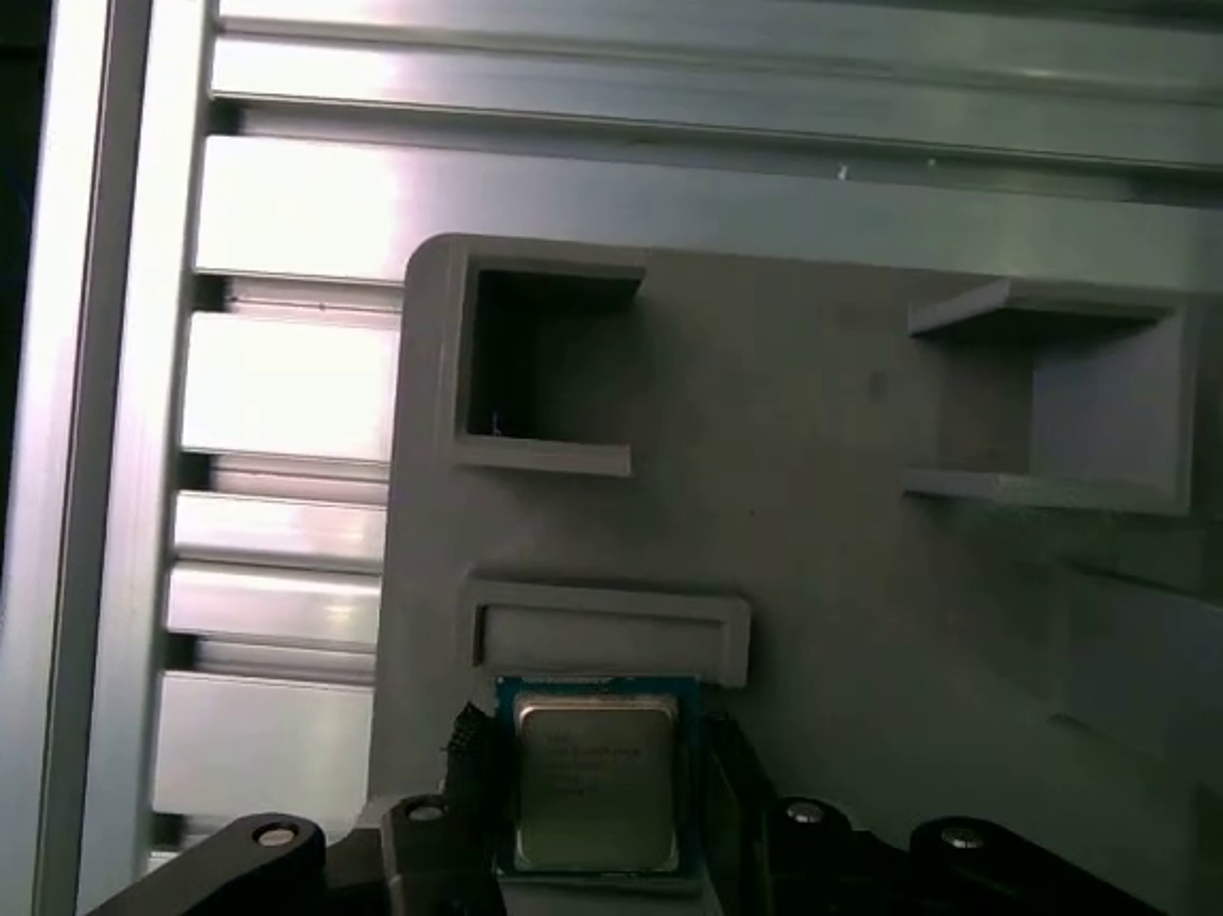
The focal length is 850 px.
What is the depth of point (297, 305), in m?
0.190
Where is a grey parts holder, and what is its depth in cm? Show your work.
Pixel: (1096, 361)
Endpoints: (1044, 506), (1056, 287)
Size in the image = sqrt((1056 - 1044)**2 + (506 - 287)**2) = 219 px
Physical size ~ 3.7 cm
Distance = focal length * physical size / size in the image = 850 * 3.7 / 219 = 14.4 cm
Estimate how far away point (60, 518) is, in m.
0.186
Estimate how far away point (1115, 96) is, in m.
0.188
